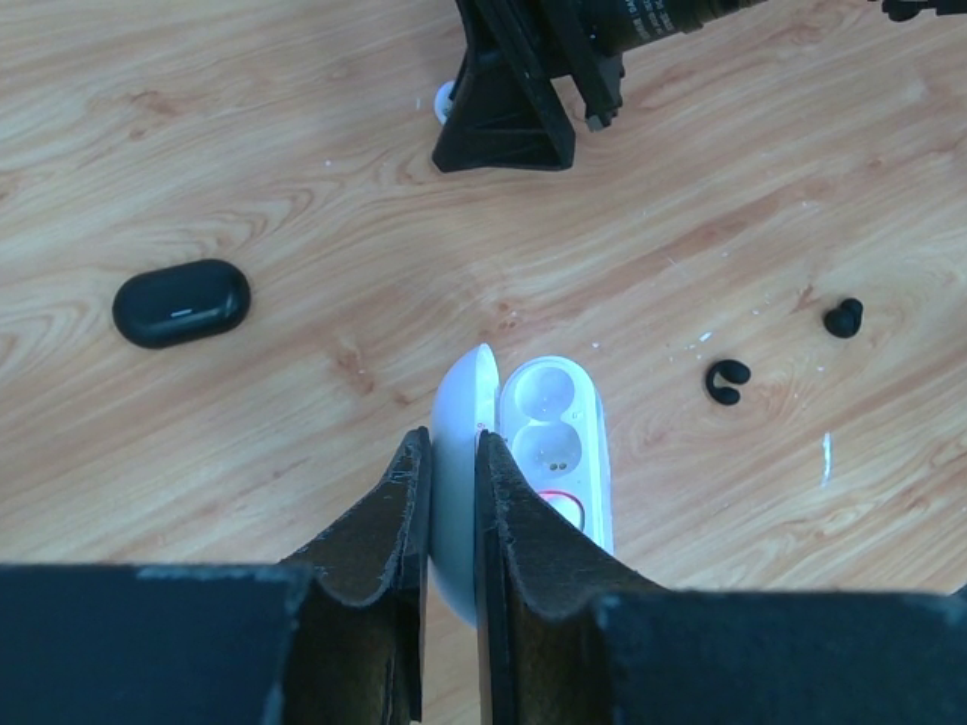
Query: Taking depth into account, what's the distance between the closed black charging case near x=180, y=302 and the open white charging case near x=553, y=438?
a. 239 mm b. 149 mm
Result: a.
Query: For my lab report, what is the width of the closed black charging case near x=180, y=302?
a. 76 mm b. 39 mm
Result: b.
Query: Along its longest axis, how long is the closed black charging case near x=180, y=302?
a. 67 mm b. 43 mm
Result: a.
